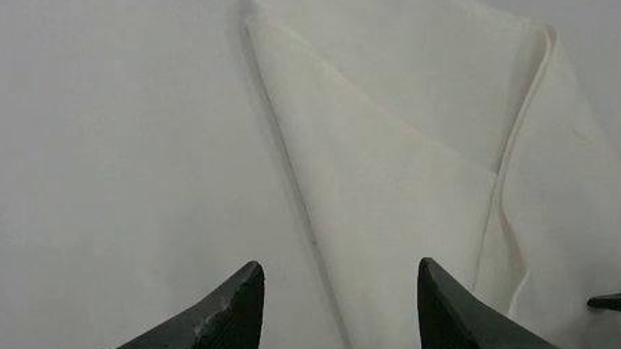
sideways move to the plain white soft cloth napkin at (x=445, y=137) (centimetres; positive means right) ... +6.8
fingertips to the plain white soft cloth napkin along approach axis (centimetres) ... 17.0
